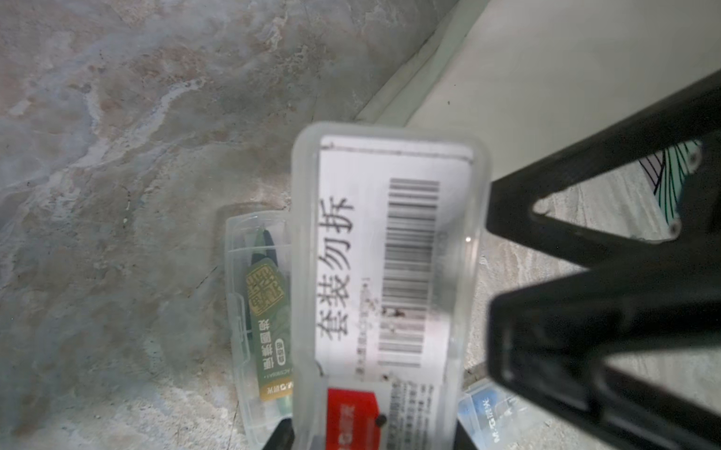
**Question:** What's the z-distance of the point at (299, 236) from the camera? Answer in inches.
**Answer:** 2.9 in

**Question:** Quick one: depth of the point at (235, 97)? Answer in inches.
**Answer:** 9.3 in

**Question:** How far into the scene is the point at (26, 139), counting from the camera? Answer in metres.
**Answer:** 0.177 m

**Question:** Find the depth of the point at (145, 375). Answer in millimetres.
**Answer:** 162 mm

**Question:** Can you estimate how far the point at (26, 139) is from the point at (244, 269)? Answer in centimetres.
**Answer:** 12.9 cm

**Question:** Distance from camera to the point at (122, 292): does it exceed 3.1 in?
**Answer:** Yes

